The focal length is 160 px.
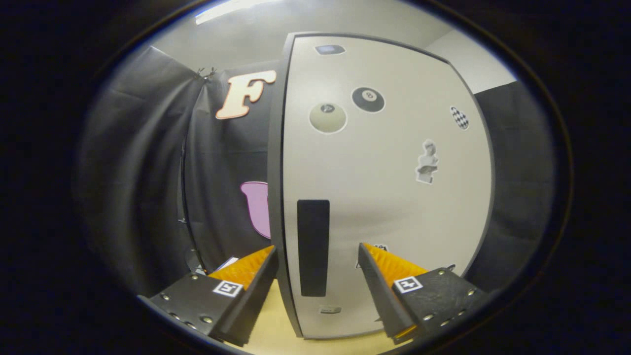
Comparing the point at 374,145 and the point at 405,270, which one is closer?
the point at 405,270

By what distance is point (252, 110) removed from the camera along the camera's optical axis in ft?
2.008

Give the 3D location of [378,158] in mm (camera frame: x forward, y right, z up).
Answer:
(161, 62, 31)

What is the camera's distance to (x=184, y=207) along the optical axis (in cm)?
61.5

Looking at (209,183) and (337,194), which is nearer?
(337,194)

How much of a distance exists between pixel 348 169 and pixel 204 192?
0.765 metres

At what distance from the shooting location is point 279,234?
15.5 centimetres

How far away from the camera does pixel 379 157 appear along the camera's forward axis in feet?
0.529

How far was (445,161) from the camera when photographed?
0.163 meters

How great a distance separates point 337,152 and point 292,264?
14.8 cm

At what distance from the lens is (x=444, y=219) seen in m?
0.165

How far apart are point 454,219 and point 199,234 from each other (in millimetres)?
992

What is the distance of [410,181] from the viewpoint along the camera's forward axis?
16.3cm

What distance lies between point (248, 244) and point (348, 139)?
738 millimetres

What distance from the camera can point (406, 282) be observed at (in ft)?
0.218

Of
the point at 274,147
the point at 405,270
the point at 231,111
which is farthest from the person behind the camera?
the point at 231,111

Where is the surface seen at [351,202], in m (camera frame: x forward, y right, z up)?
(0.162, 0.032, -0.022)
